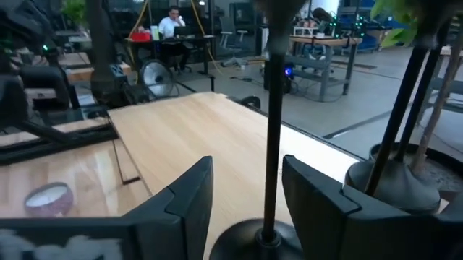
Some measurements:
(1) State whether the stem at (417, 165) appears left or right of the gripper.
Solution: right
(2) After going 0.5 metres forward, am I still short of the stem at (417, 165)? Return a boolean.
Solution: false
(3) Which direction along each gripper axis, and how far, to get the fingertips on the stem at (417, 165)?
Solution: 0.249 metres right, 0.108 metres down, 0.191 metres forward
